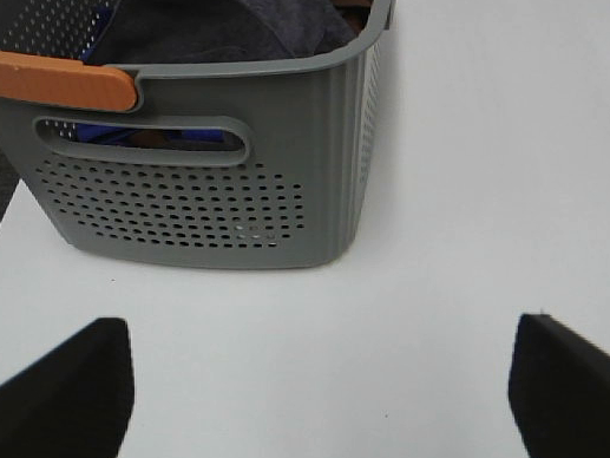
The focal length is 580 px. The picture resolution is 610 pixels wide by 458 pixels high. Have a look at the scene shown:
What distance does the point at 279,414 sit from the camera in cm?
37.3

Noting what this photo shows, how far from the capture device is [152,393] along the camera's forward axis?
1.270 feet

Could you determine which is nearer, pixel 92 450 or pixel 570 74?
pixel 92 450

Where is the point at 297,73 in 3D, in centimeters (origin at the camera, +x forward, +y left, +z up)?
(28.4, 0.3, 7.7)

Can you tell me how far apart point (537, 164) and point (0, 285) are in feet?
1.442

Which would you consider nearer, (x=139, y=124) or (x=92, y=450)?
(x=92, y=450)

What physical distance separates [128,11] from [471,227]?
30.9cm

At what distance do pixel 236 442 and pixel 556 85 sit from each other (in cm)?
43.8

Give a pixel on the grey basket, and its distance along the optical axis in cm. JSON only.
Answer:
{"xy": [205, 207], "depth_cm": 37.6}

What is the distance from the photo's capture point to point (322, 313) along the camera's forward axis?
0.416m

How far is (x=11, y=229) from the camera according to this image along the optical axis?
18.93 inches

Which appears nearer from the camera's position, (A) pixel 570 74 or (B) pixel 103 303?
(B) pixel 103 303

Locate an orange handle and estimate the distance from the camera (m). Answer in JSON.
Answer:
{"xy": [41, 74], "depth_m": 0.291}

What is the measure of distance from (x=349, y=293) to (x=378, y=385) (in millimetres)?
71

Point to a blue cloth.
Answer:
(105,133)

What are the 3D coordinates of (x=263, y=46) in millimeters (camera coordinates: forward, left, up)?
(468, 33, 148)

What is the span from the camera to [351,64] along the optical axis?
0.961ft

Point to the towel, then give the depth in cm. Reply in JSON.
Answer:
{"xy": [230, 5], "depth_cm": 45.7}

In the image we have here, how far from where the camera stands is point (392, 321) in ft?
1.341

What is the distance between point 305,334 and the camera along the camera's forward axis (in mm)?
406

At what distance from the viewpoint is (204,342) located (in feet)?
1.335
